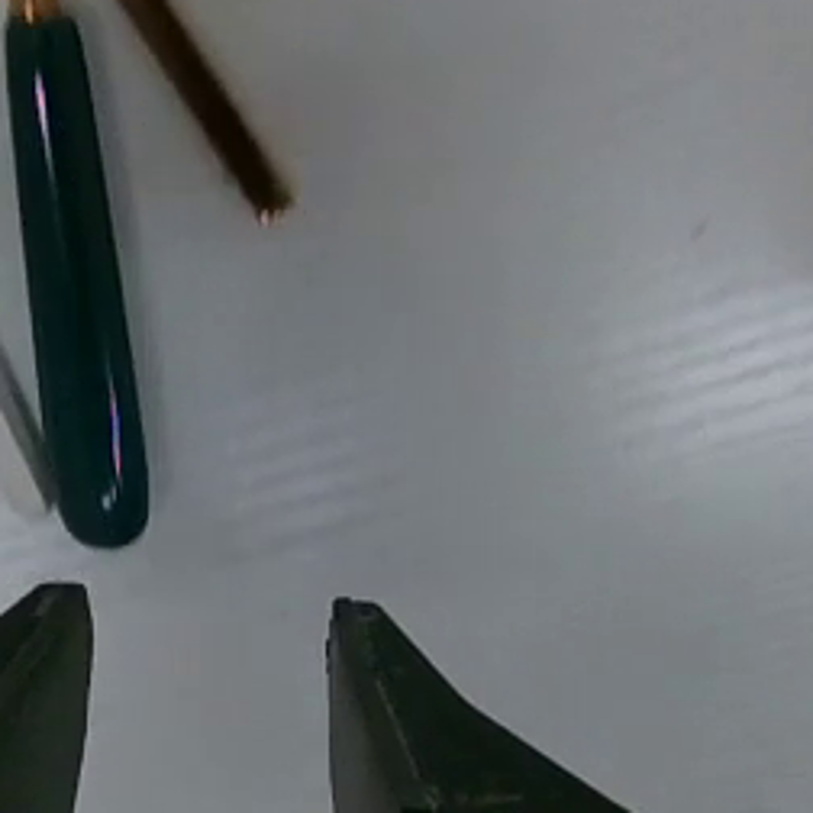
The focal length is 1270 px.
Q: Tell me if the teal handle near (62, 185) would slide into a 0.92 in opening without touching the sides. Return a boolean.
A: true
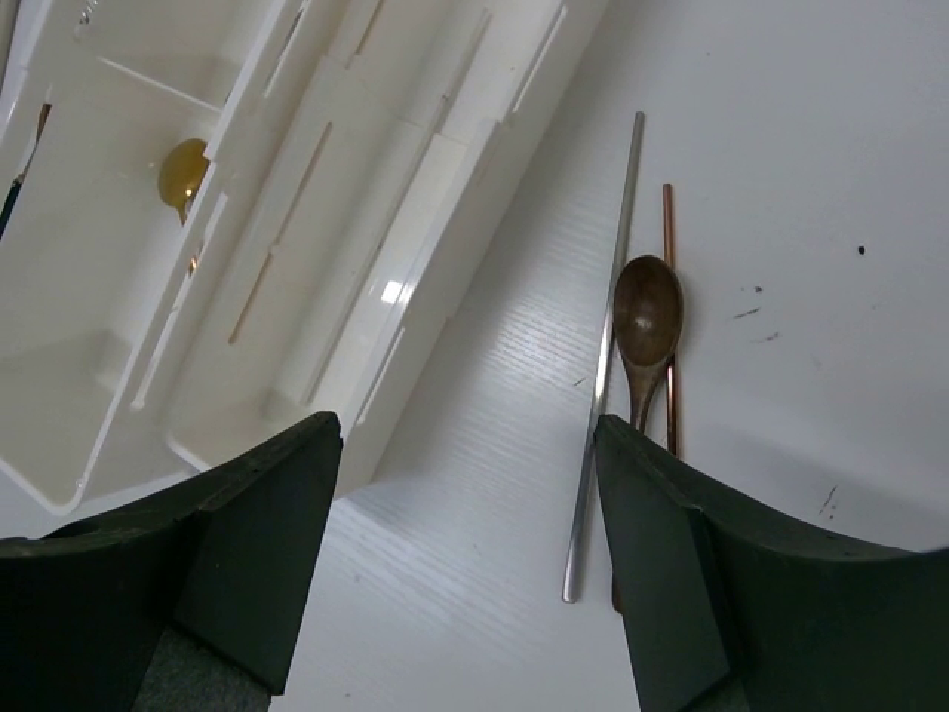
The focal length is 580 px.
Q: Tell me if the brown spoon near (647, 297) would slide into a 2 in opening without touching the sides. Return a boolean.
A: true
